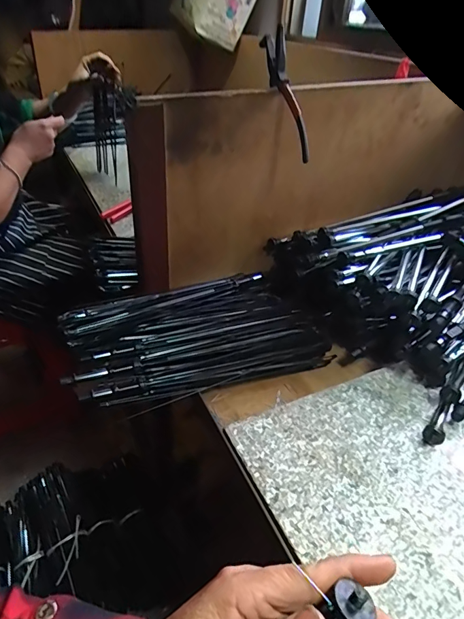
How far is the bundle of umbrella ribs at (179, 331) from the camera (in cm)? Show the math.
Edges: (65, 382), (319, 329)
Actual span across the line of sight ≈ 33.3 cm
Span in the image = √((319 − 65)² + (382 − 329)²) = 259 px
Focal length ≈ 410 px
Depth = focal length × actual span / span in the image = 410 × 33.3 / 259 = 52.7 cm
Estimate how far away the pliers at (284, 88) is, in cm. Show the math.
Edges: (277, 25), (307, 162)
Actual span across the line of sight ≈ 17.2 cm
Span in the image = √((307 − 277)² + (162 − 25)²) = 140 px
Depth = focal length × actual span / span in the image = 410 × 17.2 / 140 = 50.4 cm
